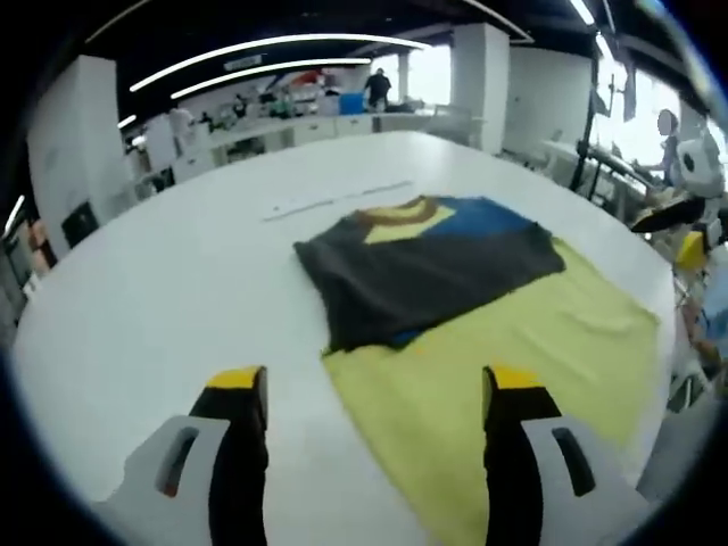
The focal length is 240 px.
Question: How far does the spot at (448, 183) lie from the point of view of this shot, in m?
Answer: 0.447 meters

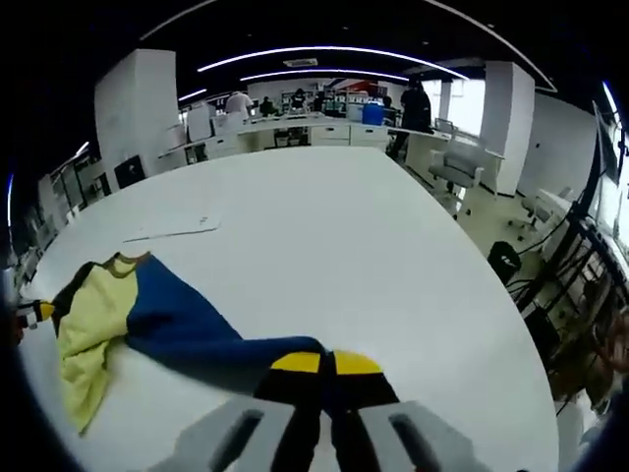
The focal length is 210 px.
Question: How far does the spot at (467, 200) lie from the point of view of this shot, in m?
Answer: 2.167 meters

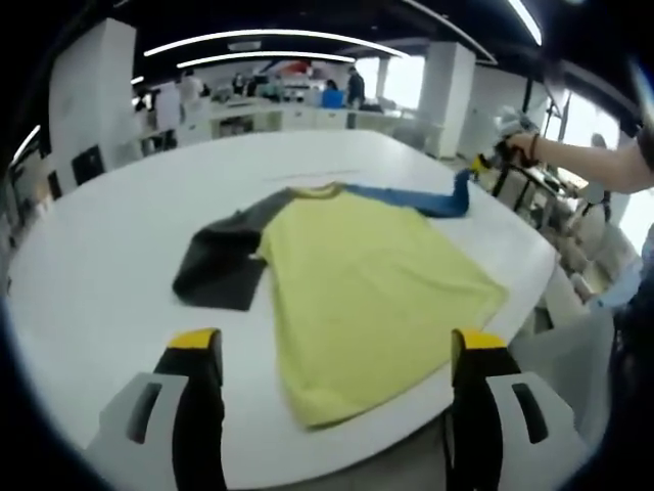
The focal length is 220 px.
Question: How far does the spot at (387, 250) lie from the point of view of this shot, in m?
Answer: 0.344 meters

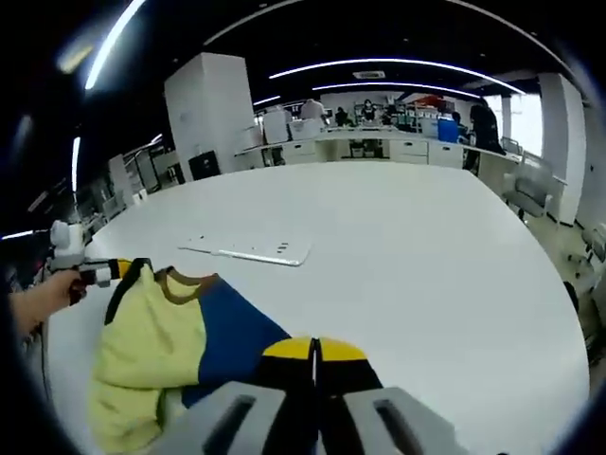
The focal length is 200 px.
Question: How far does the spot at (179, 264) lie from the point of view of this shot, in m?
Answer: 0.314 meters

